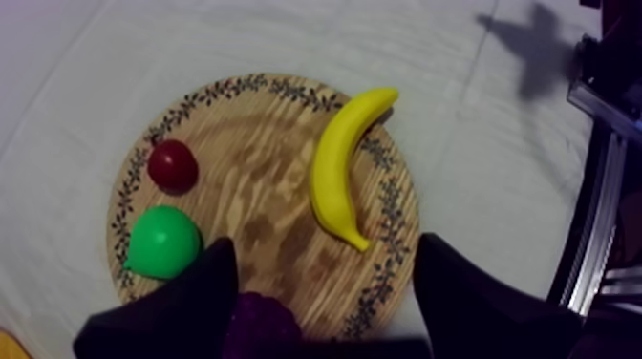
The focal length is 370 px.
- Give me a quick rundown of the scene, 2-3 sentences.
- A round wooden board with a leaf-pattern border sits on a white cloth. On it are a yellow banana, a small red fruit-like item, a green rounded item with a pointed tip, and a bumpy purple item partly hidden by the gripper. Dark gripper fingers come in from the bottom, and some dark and metallic equipment is at the right edge.
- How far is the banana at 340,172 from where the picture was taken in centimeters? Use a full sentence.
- The picture puts the banana at 340,172 at a depth of 32.4 cm.
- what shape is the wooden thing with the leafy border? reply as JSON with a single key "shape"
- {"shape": "round"}
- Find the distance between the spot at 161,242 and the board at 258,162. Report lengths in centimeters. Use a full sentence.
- In the real scene, the spot at 161,242 and the board at 258,162 are separated by 12.7 cm, point to point.
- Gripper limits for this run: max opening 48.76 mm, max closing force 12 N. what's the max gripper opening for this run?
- 48.76 mm
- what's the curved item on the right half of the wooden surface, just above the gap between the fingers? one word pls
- Banana
